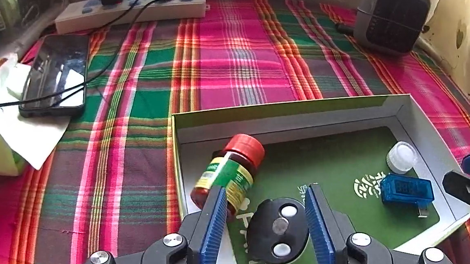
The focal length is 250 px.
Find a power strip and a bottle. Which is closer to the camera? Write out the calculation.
Power strip: pixel (188, 3), depth ~ 32.9 cm
Bottle: pixel (231, 169), depth ~ 15.5 cm
Depths: 15.5 < 32.9
Closer: bottle
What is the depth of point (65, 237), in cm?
12.6
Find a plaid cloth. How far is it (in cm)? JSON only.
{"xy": [104, 191], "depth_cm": 15.8}
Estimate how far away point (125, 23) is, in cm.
31.4
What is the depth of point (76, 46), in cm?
24.5
